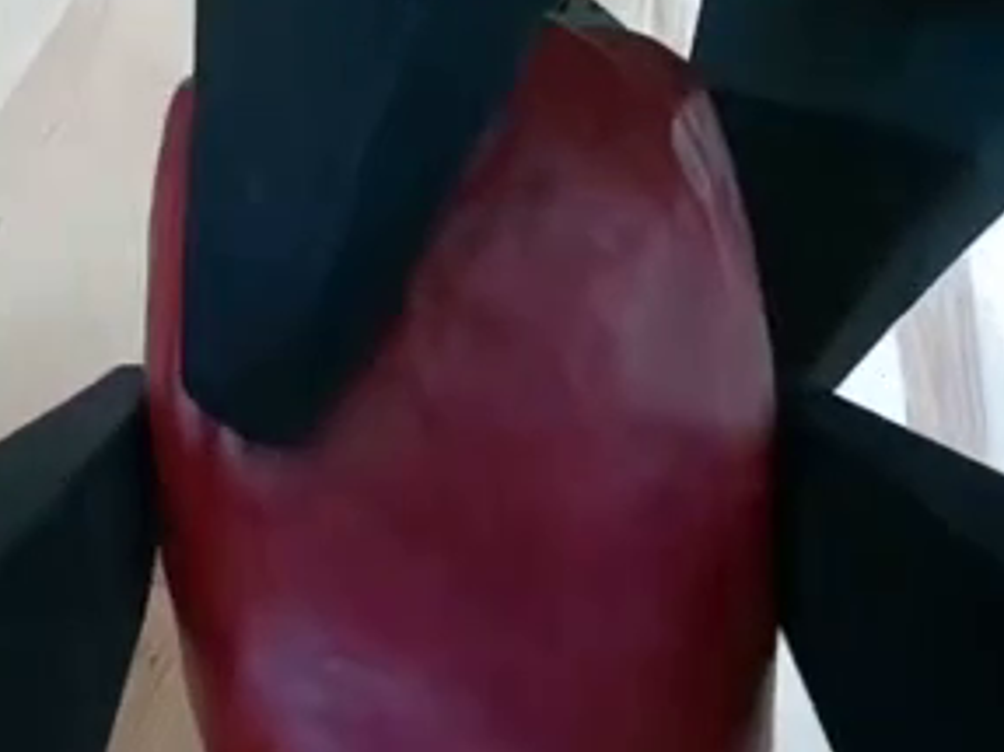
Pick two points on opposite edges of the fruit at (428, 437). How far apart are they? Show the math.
True size ≈ 5.0 cm
Opposite edges: (152, 437), (771, 437)
Size in pixels = 771 − 152 = 619 px
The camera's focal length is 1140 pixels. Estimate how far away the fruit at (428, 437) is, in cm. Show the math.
Depth = focal length × true size / size in pixels = 1140 × 5.0 / 619 = 9.2 cm
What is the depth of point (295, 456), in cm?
8.6
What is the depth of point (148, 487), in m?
0.096
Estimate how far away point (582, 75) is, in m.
0.090
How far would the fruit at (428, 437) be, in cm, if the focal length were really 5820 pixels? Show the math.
Depth = focal length × true size / size in pixels = 5820 × 5.0 / 619 = 47.0 cm
